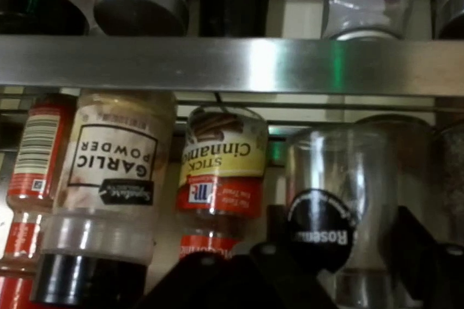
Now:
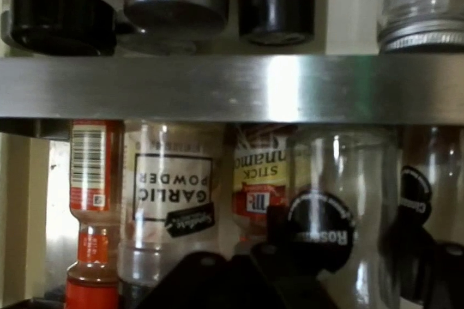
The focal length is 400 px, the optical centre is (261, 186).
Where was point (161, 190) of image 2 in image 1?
[101, 157]
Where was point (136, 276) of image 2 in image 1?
[61, 246]
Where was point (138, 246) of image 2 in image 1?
[68, 211]
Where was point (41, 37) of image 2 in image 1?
[14, 28]
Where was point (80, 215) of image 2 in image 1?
[16, 202]
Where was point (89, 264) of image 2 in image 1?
[16, 253]
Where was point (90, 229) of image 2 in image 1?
[24, 218]
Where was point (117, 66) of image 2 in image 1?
[77, 43]
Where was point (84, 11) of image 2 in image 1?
[58, 11]
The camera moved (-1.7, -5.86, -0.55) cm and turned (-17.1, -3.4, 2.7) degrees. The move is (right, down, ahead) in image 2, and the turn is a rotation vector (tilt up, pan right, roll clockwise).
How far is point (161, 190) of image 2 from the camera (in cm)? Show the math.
In image 1: (101, 157)
Lens distortion: small
With the camera's turn undone = (101, 157) rotated by (17.1, 3.4, -2.7) degrees = (114, 40)
Disparity in y = 40 - 190 = -150 px
Pixels from centre = 40 - 186 = -146 px
Depth = (focal length * move down - pixels from centre * move ahead) / disparity = (400 * (-5.86) - (-146) * (-0.55)) / (-150) = (-2344 - 80.3) / (-150) = -2424.3 / (-150) = 16.2 cm
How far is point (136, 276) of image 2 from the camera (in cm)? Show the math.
In image 1: (61, 246)
Lens distortion: small
With the camera's turn undone = (61, 246) rotated by (17.1, 3.4, -2.7) degrees = (91, 134)
Disparity in y = 134 - 276 = -142 px
Pixels from centre = 134 - 186 = -52 px
Depth = (focal length * move down - pixels from centre * move ahead) / disparity = (400 * (-5.86) - (-52) * (-0.55)) / (-142) = (-2344 - 28.6) / (-142) = -2372.6 / (-142) = 16.7 cm
